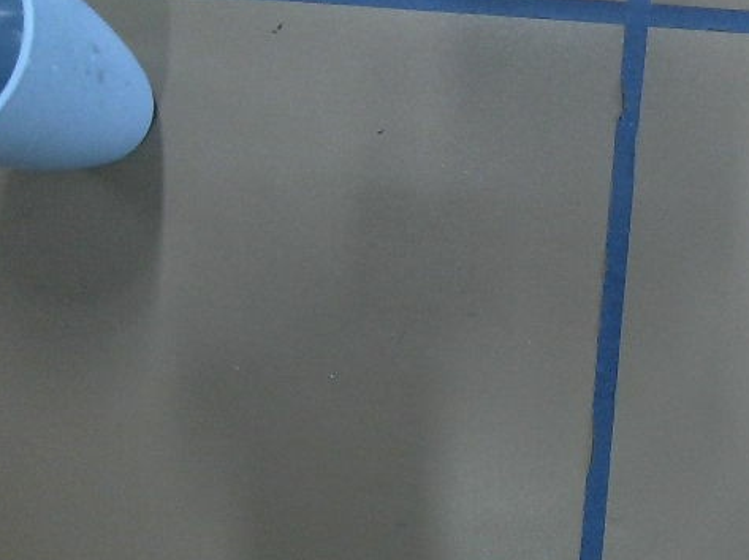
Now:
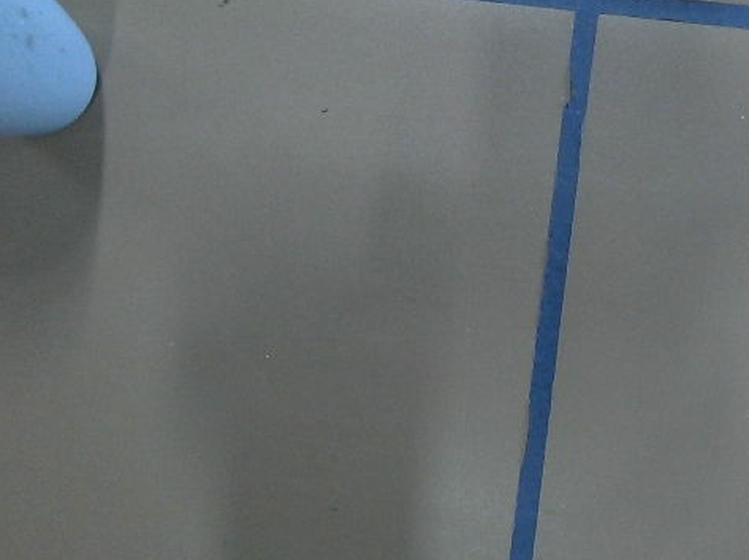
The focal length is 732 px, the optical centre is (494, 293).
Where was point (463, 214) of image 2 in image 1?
[520, 229]
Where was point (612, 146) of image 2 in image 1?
[665, 156]
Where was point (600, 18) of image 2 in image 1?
[650, 31]
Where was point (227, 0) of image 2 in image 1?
[280, 26]
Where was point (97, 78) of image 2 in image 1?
[154, 107]
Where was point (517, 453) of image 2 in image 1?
[582, 462]
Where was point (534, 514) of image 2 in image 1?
[601, 523]
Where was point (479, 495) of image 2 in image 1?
[546, 506]
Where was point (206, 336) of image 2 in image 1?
[271, 358]
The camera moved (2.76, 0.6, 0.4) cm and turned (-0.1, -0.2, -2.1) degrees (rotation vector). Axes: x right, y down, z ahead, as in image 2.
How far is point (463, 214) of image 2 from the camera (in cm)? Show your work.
In image 1: (520, 229)
Lens distortion: small
Corrected for the turn = (520, 229) rotated by (0.1, 0.2, 2.1) degrees = (525, 229)
Shift in x = 525 - 463 = 62 px
Pixels from centre = 525 - 494 = 31 px
Depth = (focal length * move right - pixels from centre * move ahead) / shift = (732 * 2.76 - 31 * 0.4) / 62 = (2020.32 - 12.4) / 62 = 2007.92 / 62 = 32.4 cm
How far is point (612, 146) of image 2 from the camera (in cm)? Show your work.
In image 1: (665, 156)
Lens distortion: small
Corrected for the turn = (665, 156) rotated by (0.1, 0.2, 2.1) degrees = (673, 161)
Shift in x = 673 - 612 = 61 px
Pixels from centre = 673 - 494 = 179 px
Depth = (focal length * move right - pixels from centre * move ahead) / shift = (732 * 2.76 - 179 * 0.4) / 61 = (2020.32 - 71.6) / 61 = 1948.72 / 61 = 31.9 cm
